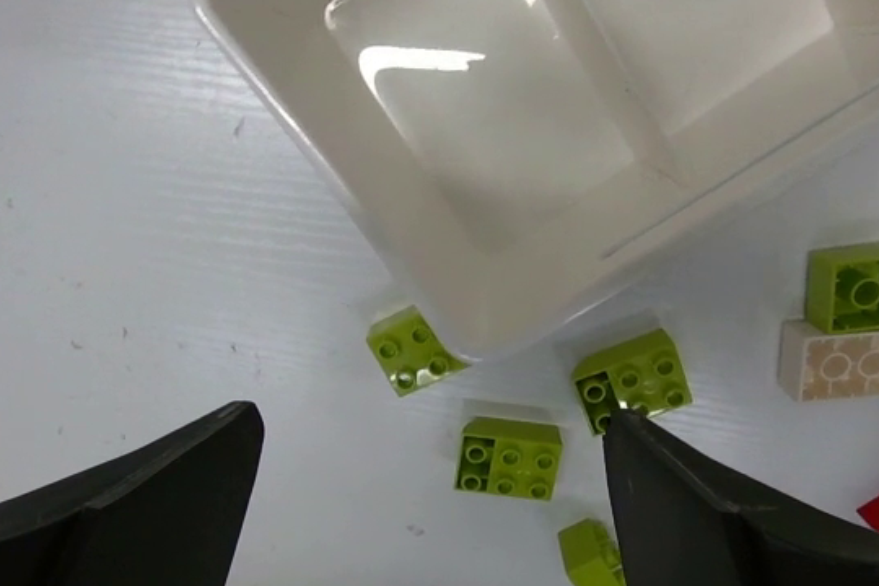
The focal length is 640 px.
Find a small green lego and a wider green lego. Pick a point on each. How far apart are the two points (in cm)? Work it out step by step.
Small green lego: at (858, 285), depth ~ 26.1 cm
Wider green lego: at (637, 375), depth ~ 27.5 cm
Offset in the image plane ~ 9.5 cm
Depth offset = 27.5 - 26.1 = 1.4 cm
Total distance = sqrt(offset in the image plane**2 + depth offset**2) = sqrt(9.5**2 + 1.4**2) = 9.6 cm
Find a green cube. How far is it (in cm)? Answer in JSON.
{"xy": [590, 554], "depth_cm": 30.7}
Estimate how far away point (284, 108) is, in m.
0.176
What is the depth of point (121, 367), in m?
0.304
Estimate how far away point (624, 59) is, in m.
0.249
